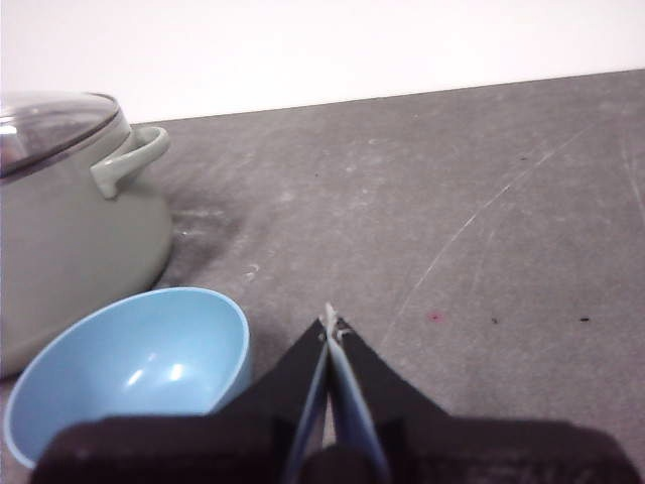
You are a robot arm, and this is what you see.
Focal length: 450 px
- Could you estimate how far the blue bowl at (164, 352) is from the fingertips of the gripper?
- 191 mm.
